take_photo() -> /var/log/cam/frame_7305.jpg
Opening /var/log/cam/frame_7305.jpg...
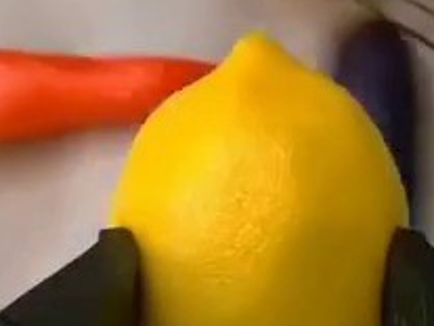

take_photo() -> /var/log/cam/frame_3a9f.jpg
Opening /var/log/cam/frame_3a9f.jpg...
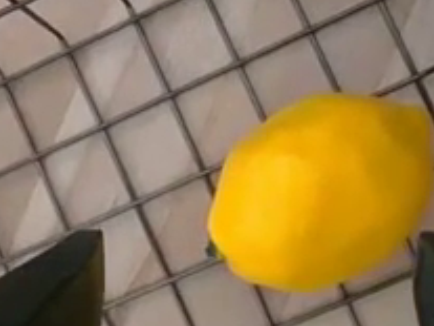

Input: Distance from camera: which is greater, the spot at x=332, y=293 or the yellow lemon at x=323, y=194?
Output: the spot at x=332, y=293
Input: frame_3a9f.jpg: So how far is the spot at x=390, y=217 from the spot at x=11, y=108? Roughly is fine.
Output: 6 inches
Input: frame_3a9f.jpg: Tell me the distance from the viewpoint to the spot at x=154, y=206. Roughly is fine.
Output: 10 inches
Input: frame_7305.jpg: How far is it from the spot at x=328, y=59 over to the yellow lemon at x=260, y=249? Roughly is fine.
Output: 10 inches
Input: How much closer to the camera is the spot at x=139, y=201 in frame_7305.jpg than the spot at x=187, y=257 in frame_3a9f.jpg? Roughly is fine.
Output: 5 inches
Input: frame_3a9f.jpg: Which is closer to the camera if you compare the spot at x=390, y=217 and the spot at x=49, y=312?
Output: the spot at x=49, y=312
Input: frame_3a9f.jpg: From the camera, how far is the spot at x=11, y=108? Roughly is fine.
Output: 10 inches
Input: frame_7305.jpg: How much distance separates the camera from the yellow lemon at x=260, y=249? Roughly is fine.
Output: 4 inches
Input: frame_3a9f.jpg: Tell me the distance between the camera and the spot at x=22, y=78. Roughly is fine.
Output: 10 inches
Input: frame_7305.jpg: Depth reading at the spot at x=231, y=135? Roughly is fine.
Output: 4 inches
